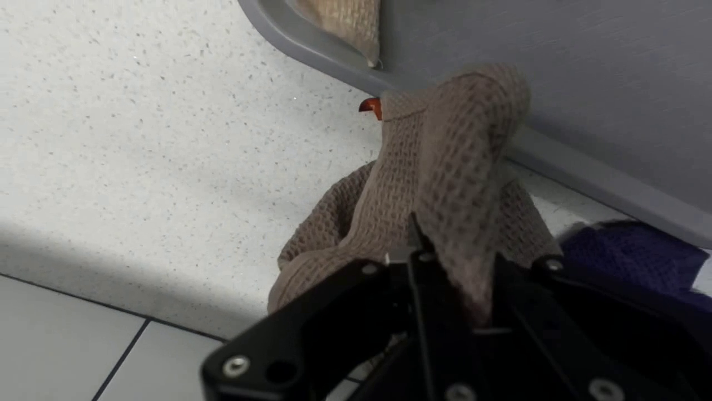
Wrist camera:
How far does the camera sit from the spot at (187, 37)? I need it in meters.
0.265 m
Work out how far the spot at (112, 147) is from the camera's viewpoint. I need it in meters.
0.320 m
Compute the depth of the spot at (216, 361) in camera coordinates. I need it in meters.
0.085 m
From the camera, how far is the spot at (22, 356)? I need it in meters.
0.368 m
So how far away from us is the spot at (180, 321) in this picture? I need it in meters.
0.432 m
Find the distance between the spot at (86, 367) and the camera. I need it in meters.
0.377 m
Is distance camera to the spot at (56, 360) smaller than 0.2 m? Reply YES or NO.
NO
